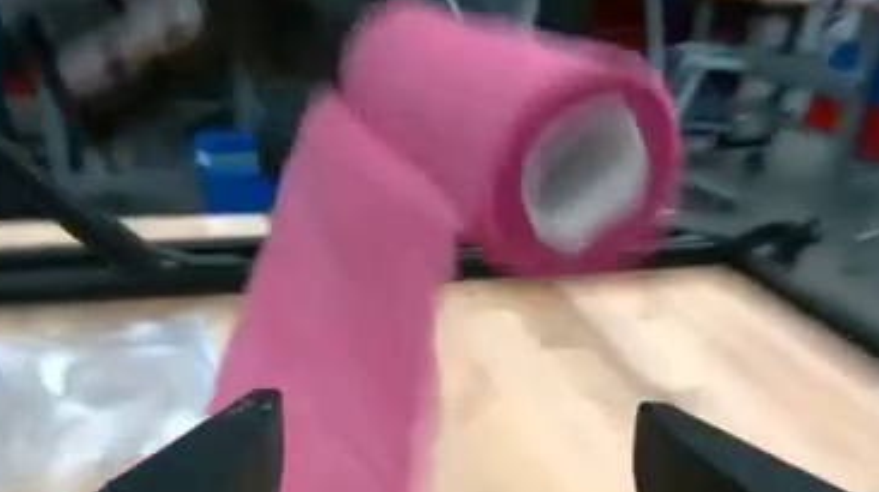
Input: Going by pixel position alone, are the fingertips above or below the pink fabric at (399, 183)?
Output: below
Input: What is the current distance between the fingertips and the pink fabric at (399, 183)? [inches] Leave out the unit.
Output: 2.5
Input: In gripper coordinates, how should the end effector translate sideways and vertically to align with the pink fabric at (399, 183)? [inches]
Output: 0.3 to the left, then 0.9 up
